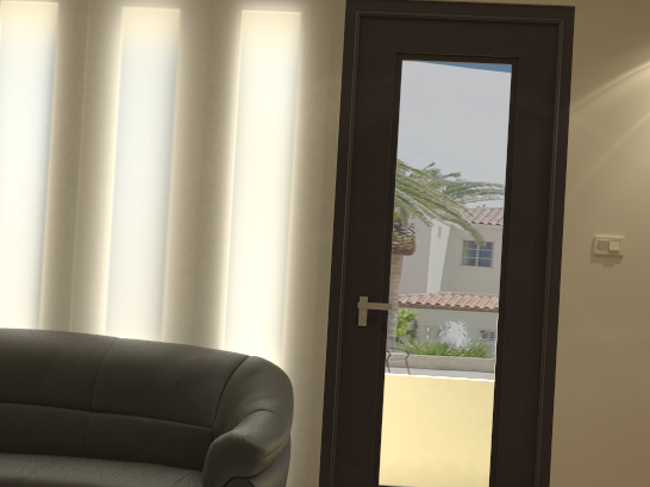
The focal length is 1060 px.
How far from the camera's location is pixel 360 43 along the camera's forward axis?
4.74m

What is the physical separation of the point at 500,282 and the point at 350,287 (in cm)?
67

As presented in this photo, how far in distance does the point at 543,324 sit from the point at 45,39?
256cm

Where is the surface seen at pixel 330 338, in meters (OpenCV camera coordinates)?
(0.03, 0.42, 4.67)

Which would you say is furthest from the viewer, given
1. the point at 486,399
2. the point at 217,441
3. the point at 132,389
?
the point at 486,399

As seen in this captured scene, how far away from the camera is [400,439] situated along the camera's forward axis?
4.66 metres

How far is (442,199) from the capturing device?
185 inches

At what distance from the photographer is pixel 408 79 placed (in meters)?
4.74

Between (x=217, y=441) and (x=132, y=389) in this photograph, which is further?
(x=132, y=389)

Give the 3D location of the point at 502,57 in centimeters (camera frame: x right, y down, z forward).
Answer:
(79, -82, 467)

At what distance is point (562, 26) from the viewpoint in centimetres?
460

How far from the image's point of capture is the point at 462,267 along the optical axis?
466 cm

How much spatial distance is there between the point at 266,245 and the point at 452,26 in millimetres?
1277

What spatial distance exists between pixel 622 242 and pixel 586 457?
0.95 m

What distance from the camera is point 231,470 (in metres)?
3.64

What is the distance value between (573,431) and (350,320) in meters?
1.09

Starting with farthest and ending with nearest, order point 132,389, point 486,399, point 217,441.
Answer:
point 486,399 → point 132,389 → point 217,441

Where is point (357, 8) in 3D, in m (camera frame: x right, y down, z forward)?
(0.15, -1.04, 4.73)

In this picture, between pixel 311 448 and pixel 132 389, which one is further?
pixel 311 448

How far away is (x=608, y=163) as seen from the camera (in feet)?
14.9

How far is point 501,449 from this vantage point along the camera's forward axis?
4.56 m

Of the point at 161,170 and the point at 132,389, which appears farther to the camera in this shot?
the point at 161,170

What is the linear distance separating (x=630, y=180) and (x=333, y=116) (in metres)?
1.33
